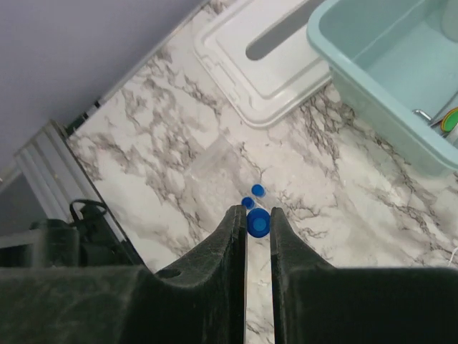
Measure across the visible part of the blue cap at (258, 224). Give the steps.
Physical size ≈ 1.3 cm
Edge pixels: (258, 208), (258, 237)
Size in pixels = 237 − 208 = 29 px
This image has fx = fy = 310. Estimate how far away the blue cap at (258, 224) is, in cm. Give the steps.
Distance = focal length × physical size ÷ size in pixels = 310 × 1.3 ÷ 29 = 13.9 cm
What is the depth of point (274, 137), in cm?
43.8
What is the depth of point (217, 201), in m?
0.434
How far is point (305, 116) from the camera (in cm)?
43.4
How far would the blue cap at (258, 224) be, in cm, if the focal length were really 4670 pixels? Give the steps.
Distance = focal length × physical size ÷ size in pixels = 4670 × 1.3 ÷ 29 = 209.3 cm
